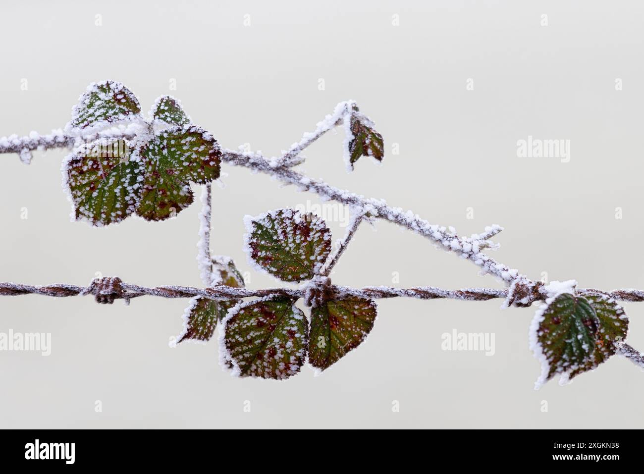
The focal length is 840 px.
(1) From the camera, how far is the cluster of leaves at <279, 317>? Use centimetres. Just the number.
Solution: 33.4
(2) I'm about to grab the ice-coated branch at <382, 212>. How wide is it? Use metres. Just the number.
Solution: 0.006
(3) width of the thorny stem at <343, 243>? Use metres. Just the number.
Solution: 0.003
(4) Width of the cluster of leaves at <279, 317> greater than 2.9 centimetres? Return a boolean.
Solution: True
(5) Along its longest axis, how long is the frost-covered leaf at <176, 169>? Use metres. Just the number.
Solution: 0.042
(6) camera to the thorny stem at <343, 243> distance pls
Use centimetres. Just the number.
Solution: 34.6
